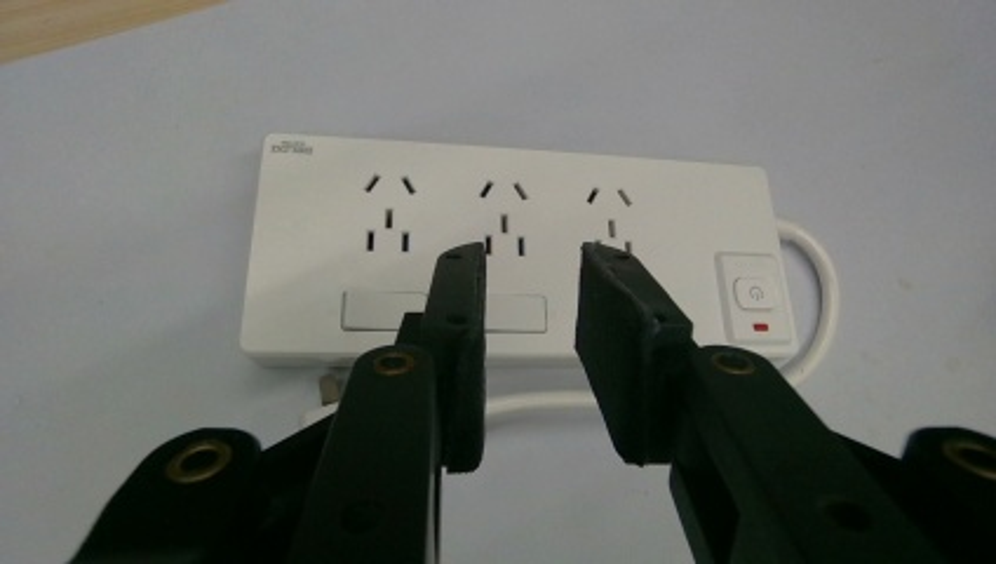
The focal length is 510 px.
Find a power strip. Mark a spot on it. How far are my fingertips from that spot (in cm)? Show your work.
Where the fingertips would meet: at (543, 291), depth ~ 11.2 cm
Power strip: at (367, 205), depth ~ 19.2 cm
Ahead = object depth - fingertip depth = 19.2 - 11.2 = 8.0 cm
Right of the fingertips ~ -5.9 cm
Down from the fingertips ~ -3.1 cm
Total distance = sqrt(ahead**2 + right**2 + down**2) = sqrt(8.0**2 + (-5.9)**2 + (-3.1)**2) = 10.4 cm
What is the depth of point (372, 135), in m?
0.23
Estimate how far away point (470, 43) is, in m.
0.25
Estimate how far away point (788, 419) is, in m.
0.07
